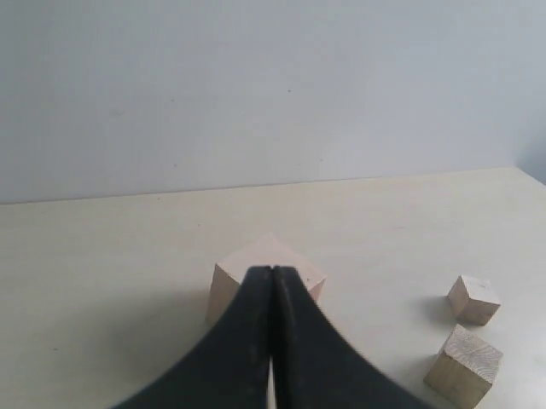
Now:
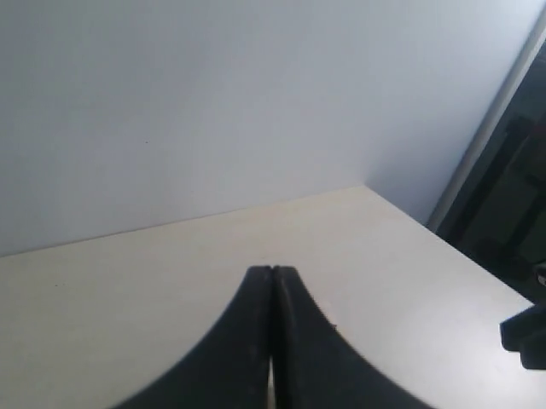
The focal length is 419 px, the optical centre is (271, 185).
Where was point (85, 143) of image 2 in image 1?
[231, 84]
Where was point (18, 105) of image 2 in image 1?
[176, 36]
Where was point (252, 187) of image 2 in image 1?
[389, 153]
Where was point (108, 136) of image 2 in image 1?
[253, 79]
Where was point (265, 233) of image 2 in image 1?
[401, 202]
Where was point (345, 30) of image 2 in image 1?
out of view
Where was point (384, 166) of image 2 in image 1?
[542, 145]
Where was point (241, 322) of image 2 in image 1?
on the gripper
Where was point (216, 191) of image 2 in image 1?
[350, 152]
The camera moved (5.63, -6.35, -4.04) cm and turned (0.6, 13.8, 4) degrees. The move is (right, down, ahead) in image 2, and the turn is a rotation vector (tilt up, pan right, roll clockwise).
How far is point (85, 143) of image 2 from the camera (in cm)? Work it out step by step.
Same point in image 1: (231, 84)
Lens distortion: small
Corrected for the turn = (231, 84) rotated by (-0.6, -13.8, -4) degrees = (118, 90)
Disparity in y = 90 - 143 = -53 px
Pixels from centre = 90 - 185 = -95 px
Depth = (focal length * move down - pixels from centre * move ahead) / disparity = (419 * (-6.35) - (-95) * (-4.04)) / (-53) = (-2660.65 - 383.8) / (-53) = -3044.45 / (-53) = 57.4 cm
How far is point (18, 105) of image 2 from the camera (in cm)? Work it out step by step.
Same point in image 1: (176, 36)
Lens distortion: small
Corrected for the turn = (176, 36) rotated by (-0.6, -13.8, -4) degrees = (51, 39)
Disparity in y = 39 - 105 = -66 px
Pixels from centre = 39 - 185 = -146 px
Depth = (focal length * move down - pixels from centre * move ahead) / disparity = (419 * (-6.35) - (-146) * (-4.04)) / (-66) = (-2660.65 - 589.84) / (-66) = -3250.49 / (-66) = 49.2 cm
